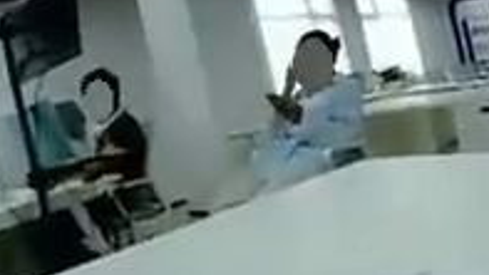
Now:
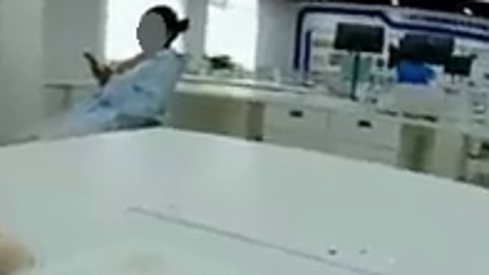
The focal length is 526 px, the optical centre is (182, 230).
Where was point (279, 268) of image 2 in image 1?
out of view
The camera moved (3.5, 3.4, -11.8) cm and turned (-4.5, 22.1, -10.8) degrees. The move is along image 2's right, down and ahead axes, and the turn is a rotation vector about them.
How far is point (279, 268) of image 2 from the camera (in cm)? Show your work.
Same point in image 1: out of view, so can't triangulate
Depth by eye ≈ 50.9 cm
